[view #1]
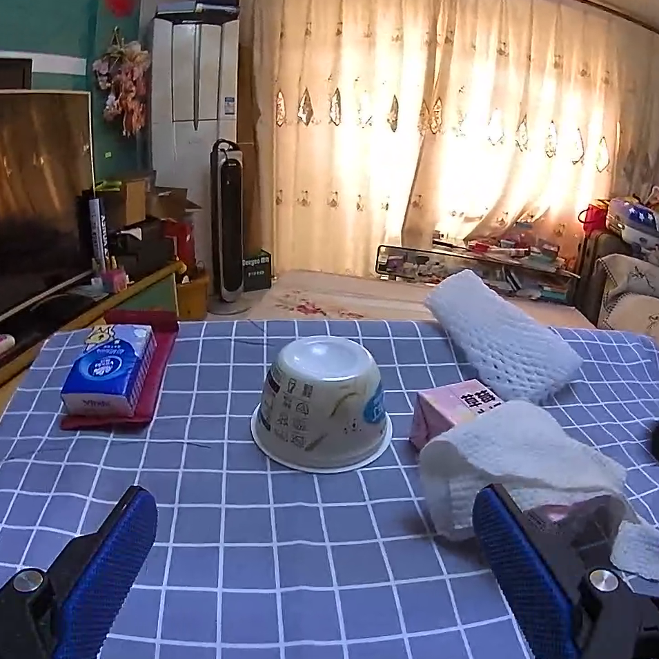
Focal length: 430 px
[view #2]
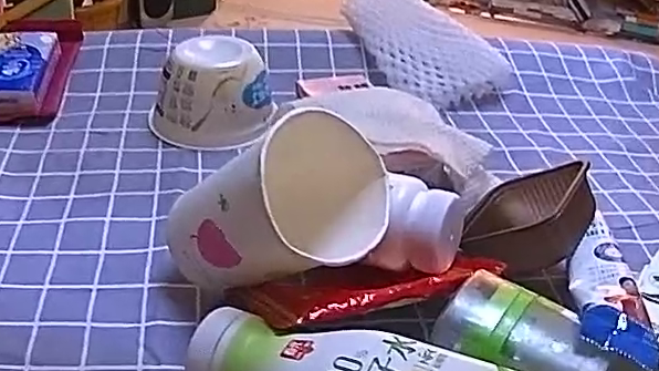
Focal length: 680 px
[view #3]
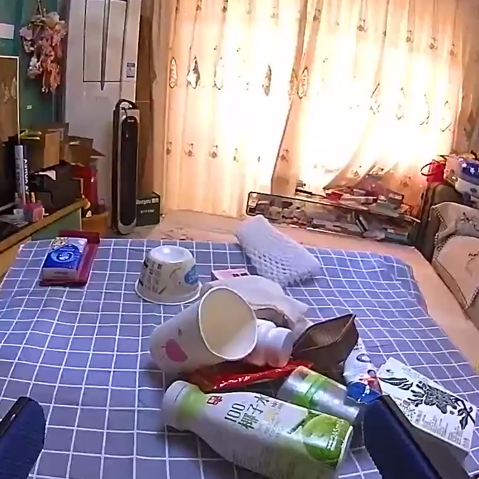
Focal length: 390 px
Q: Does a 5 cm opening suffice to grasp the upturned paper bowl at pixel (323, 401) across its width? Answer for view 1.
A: Nope.
